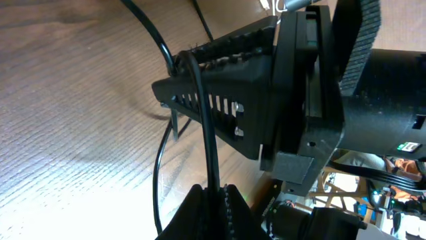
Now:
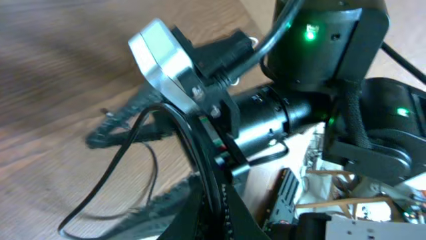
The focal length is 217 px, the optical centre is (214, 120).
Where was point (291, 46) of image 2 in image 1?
moved
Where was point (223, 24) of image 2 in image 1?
out of view
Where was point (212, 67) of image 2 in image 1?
moved
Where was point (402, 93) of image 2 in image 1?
moved
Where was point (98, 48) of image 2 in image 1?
out of view
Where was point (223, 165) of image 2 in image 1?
moved
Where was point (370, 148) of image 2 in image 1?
moved
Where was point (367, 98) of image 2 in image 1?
moved
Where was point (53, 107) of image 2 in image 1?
out of view
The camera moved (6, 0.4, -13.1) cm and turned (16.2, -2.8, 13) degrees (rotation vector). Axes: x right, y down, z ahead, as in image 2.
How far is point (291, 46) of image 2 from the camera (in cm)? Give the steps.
In image 1: it moved, so can't triangulate
Estimated depth ~ 14.7 cm
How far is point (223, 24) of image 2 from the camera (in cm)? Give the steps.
In image 1: out of view, so can't triangulate
Estimated depth ~ 66.7 cm
